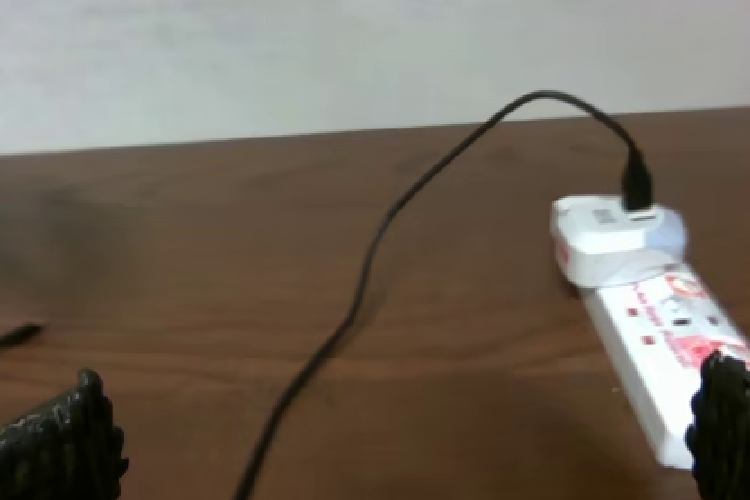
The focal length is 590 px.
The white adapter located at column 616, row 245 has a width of 71 millimetres.
